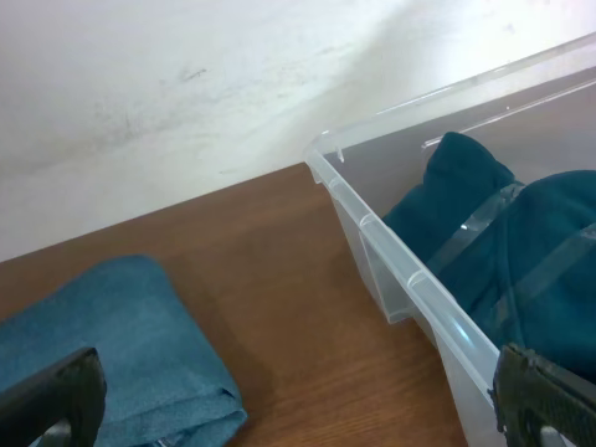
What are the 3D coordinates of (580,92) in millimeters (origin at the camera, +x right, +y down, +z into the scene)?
(233, -108, 325)

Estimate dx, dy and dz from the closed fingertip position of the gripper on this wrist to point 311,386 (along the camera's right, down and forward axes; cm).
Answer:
(0.9, 8.2, 19.0)

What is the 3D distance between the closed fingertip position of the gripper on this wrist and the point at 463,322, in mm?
69

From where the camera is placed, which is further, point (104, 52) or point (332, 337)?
point (104, 52)

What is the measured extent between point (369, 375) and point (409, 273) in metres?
0.142

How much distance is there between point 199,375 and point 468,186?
8.80 inches

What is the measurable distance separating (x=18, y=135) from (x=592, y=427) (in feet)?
2.194

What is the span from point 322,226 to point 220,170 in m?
0.233

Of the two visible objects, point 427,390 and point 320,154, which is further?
point 320,154

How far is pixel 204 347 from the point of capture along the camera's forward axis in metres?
0.303

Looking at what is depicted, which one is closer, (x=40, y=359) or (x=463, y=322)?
(x=463, y=322)

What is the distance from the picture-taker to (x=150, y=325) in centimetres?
31.5

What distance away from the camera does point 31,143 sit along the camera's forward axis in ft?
1.834

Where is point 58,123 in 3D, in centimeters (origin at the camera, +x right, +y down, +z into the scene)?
(-32.7, -13.7, 55.2)

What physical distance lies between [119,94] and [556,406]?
0.592 metres

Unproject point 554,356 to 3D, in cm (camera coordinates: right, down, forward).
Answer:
(11.9, 6.2, 18.4)

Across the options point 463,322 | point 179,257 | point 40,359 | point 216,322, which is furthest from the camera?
point 179,257

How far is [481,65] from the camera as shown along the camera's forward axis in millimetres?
599

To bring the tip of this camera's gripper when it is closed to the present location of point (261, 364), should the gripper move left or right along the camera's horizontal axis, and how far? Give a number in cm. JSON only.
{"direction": "left", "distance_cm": 2.9}

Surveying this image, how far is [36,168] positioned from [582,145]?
66.6 cm

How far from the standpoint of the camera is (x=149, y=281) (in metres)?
0.373

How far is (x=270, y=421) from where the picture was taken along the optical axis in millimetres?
272

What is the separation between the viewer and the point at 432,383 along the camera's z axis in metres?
0.261

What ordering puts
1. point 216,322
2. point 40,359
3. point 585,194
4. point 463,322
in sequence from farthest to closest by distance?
point 216,322 > point 40,359 > point 585,194 > point 463,322

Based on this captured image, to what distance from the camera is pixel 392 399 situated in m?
0.259

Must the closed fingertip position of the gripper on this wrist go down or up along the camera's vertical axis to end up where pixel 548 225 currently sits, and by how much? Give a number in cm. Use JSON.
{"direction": "up", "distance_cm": 3.3}

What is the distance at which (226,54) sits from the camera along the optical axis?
0.542 m
